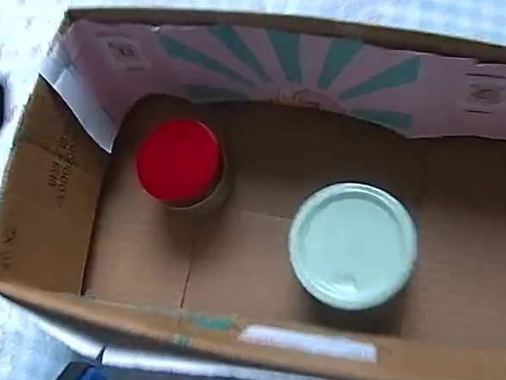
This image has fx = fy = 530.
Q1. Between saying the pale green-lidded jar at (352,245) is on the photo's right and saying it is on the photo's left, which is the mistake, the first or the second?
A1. the second

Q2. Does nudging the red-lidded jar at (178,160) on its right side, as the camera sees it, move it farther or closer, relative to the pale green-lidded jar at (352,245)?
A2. farther

